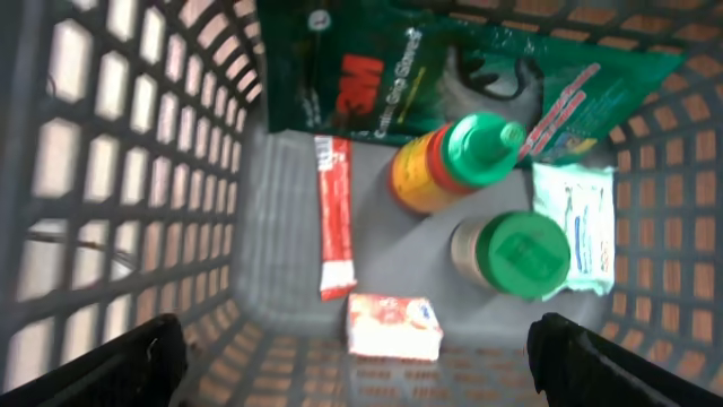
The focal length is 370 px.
To pan the camera from the green-capped yellow bottle near column 452, row 164 toward the green pack near column 340, row 79, which way should it not turn, right or left? Right
If the green-capped yellow bottle near column 452, row 164 stays put and the red sachet near column 336, row 215 is nudged so they separate, which way is the red sachet near column 336, row 215 nudged, right or left, as the camera sees it? Left
Suppose I rotate this shot 90° counterclockwise to make it portrait. Will the red sachet near column 336, row 215 sit higher or lower in the frame than the green-lidded jar near column 514, row 254? Lower
Counting pixel rows from the top of the image, which of the green-capped yellow bottle near column 452, row 164 or the green-lidded jar near column 514, row 254 has the higher row index? The green-lidded jar
Would it be a mistake to describe the green pack near column 340, row 79 as being to the right of the green-lidded jar near column 514, row 254 in this photo? Yes
